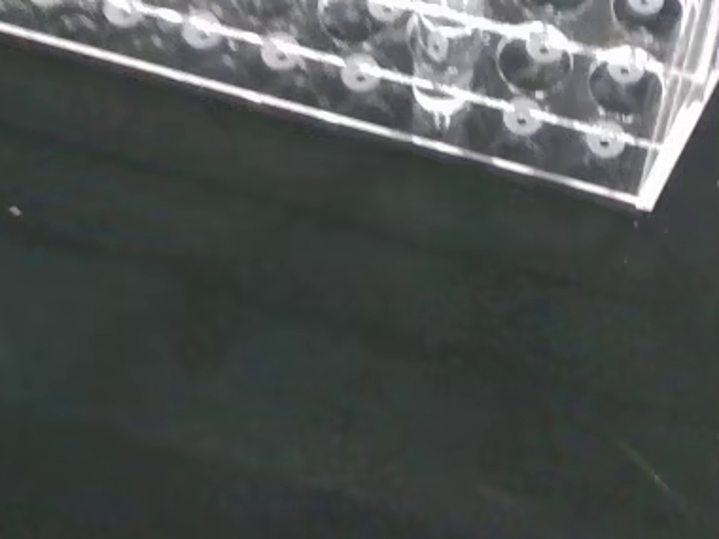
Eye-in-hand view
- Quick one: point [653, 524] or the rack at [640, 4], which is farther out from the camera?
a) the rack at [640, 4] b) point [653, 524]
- a
